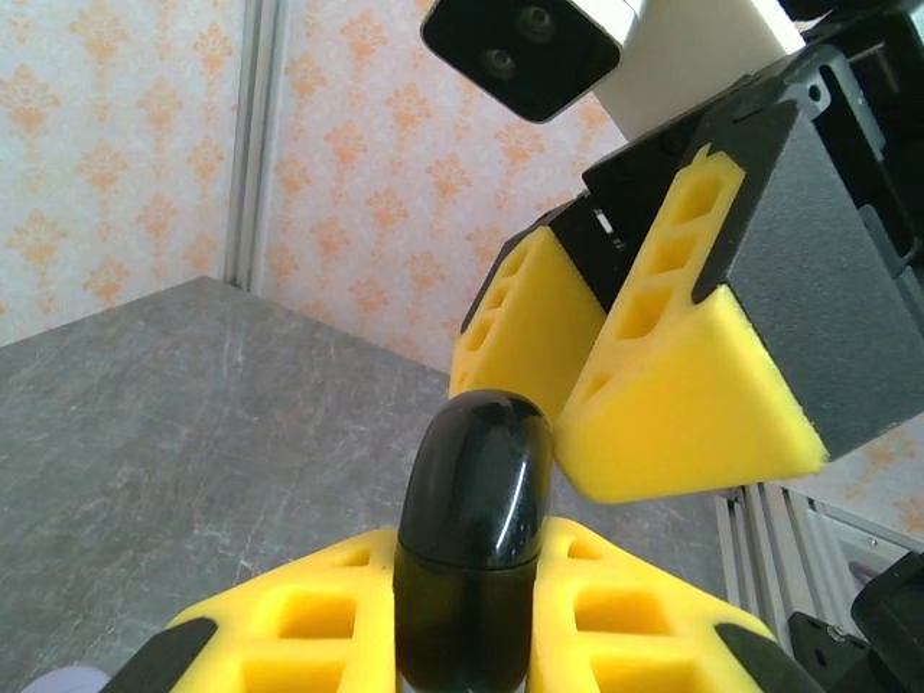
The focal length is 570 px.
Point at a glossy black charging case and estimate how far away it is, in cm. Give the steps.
Position in the image: (477, 520)
Edges: (397, 534), (540, 551)
Size in pixels = sqrt((540 - 397)^2 + (551 - 534)^2) = 144 px
Real size ≈ 1.9 cm
Depth = focal length * real size / size in pixels = 570 * 1.9 / 144 = 7.5 cm
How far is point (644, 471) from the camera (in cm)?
9.3
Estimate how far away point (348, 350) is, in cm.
70.1
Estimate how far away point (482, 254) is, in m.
0.70
